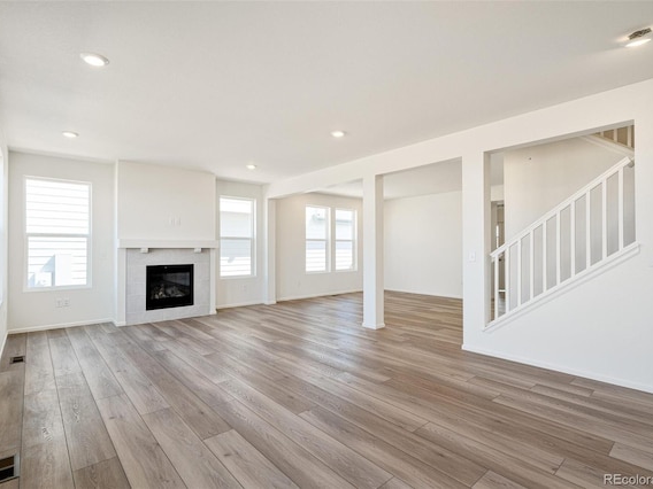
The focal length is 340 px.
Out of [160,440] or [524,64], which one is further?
[524,64]

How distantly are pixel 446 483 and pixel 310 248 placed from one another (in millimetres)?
6977

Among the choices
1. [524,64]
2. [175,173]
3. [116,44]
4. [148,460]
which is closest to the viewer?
[148,460]

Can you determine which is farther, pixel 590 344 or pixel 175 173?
pixel 175 173

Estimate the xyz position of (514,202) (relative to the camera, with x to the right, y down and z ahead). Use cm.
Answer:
(253, -57, 477)

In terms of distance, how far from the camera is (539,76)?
2909mm

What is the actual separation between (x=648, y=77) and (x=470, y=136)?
4.92 feet

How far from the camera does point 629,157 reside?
3.29 metres

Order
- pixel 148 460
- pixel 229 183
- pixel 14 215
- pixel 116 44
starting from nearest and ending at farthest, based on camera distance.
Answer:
pixel 148 460
pixel 116 44
pixel 14 215
pixel 229 183

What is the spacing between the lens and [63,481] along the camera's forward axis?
1.75 metres

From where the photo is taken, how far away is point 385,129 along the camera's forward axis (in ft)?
13.4

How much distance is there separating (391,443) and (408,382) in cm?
104

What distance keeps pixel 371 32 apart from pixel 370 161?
119 inches

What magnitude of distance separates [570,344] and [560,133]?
81.1 inches

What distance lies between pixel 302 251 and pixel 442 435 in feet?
20.8

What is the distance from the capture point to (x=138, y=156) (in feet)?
17.0

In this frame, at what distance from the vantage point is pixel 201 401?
272 cm

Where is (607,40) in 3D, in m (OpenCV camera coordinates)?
(1.92, -1.40, 2.45)

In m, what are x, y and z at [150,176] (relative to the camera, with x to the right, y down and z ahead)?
(-2.99, -1.16, 5.67)

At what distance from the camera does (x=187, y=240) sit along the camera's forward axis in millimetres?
6034

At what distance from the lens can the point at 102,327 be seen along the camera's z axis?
5173mm

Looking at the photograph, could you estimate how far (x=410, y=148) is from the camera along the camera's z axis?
4709 millimetres

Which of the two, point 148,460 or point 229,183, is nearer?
point 148,460
